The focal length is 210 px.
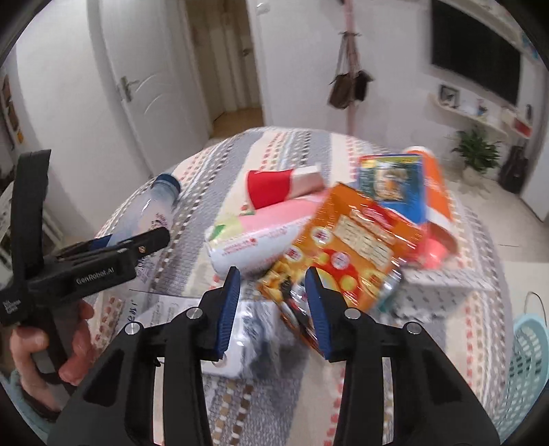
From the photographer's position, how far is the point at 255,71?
7.979 ft

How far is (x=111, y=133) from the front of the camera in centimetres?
97.7

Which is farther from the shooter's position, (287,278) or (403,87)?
(403,87)

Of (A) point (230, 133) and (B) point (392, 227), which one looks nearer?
(B) point (392, 227)

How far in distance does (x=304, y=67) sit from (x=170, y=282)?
1.65 meters

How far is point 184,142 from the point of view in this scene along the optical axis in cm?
175.3

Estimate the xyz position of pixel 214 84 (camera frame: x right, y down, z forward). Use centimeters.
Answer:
(-85.3, -195.5, 242.8)

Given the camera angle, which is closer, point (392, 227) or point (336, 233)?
point (392, 227)

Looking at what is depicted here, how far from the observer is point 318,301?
0.290 ft

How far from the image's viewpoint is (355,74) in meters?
1.01

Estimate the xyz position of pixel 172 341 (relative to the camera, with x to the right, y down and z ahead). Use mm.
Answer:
(-35, 40, 57)

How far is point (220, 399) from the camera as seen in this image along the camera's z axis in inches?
4.50

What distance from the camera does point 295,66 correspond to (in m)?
1.26

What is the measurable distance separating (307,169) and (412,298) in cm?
13.4

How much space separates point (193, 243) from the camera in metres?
0.22

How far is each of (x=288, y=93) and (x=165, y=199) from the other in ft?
5.23

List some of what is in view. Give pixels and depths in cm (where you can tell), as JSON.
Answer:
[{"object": "white box", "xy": [446, 278], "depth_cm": 10.5}, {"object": "orange cup", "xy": [436, 191], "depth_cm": 15.6}, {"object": "light-blue basket", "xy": [528, 363]}, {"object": "blue snack packet", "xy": [391, 181], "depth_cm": 13.4}, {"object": "printed leaflet", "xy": [161, 308], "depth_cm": 13.7}, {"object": "orange snack bag", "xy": [353, 247], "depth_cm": 12.9}]

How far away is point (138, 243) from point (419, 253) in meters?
0.20
